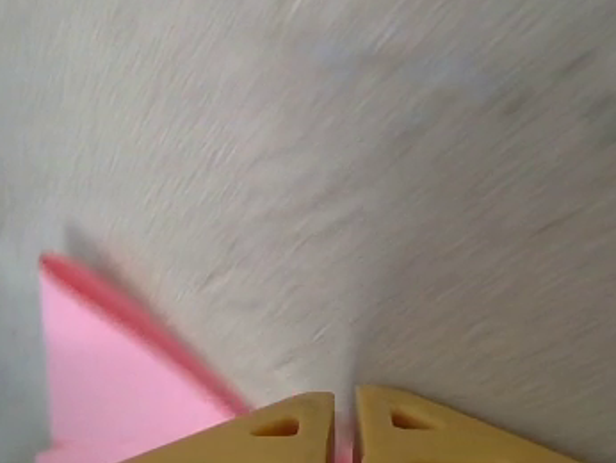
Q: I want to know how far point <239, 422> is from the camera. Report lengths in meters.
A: I'd estimate 0.083 metres.
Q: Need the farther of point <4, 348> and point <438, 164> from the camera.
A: Point <4, 348> is farther.
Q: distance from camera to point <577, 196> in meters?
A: Looks like 0.065 metres.
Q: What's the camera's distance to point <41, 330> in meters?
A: About 0.171 metres from the camera.
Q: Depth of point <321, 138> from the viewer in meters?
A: About 0.086 metres.
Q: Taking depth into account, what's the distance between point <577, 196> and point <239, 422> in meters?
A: roughly 0.045 metres
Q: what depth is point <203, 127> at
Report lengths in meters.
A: Close to 0.102 metres.
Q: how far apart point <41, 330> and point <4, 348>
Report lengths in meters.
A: The distance is about 0.030 metres.
